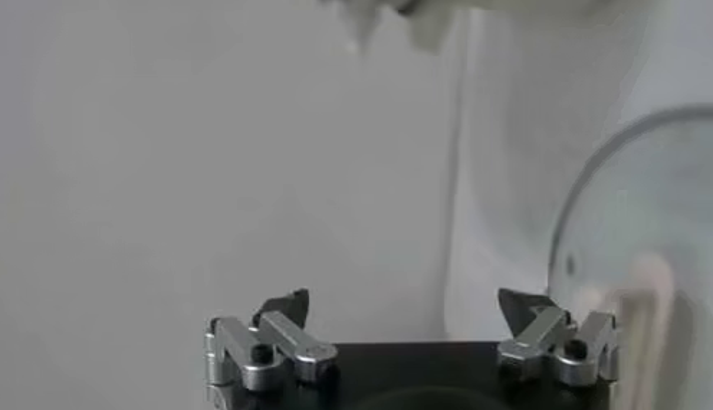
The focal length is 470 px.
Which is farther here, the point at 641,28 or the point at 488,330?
the point at 488,330

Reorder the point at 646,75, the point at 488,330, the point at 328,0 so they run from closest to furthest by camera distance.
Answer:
the point at 646,75
the point at 328,0
the point at 488,330

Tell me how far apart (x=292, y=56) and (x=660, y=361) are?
0.53m

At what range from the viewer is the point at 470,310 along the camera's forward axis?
61.0cm

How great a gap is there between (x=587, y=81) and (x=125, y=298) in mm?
647

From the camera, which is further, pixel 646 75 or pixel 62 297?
pixel 62 297

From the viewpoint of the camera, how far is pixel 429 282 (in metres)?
0.73

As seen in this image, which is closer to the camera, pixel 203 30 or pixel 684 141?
pixel 684 141

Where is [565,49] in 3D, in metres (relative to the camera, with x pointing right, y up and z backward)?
(0.185, 0.137, -0.403)

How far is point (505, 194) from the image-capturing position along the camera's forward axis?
515 millimetres

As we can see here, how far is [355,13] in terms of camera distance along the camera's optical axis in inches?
14.01

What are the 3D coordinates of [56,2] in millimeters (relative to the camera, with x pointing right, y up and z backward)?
(-373, 253, -593)

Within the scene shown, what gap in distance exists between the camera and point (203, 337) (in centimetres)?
71.3

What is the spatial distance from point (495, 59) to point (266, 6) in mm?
304

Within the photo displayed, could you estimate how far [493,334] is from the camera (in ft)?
1.77

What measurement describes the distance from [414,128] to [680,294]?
1.445 feet

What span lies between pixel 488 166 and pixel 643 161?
0.852ft

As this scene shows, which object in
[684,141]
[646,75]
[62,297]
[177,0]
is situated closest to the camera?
[684,141]

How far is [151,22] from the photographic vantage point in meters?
0.61

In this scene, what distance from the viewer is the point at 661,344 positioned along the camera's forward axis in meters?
0.29

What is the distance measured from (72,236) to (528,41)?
0.63 metres

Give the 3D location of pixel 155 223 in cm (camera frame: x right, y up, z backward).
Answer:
(-27.6, -2.5, -66.7)

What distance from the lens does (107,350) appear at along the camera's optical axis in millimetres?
702
